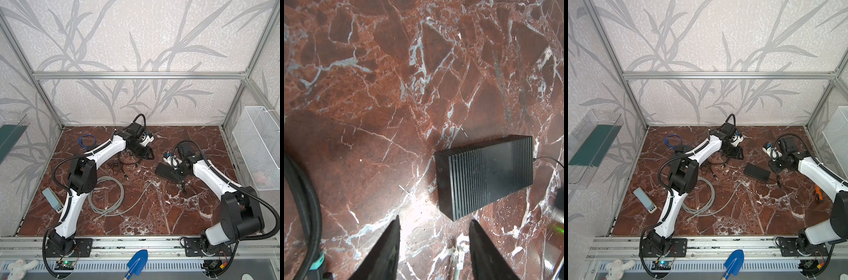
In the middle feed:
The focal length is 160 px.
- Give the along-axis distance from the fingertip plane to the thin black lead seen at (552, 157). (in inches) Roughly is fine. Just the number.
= 7
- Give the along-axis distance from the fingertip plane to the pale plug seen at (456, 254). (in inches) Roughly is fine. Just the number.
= 2
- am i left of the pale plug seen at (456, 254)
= Yes.
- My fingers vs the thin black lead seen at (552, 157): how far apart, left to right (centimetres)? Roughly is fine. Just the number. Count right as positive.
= 23
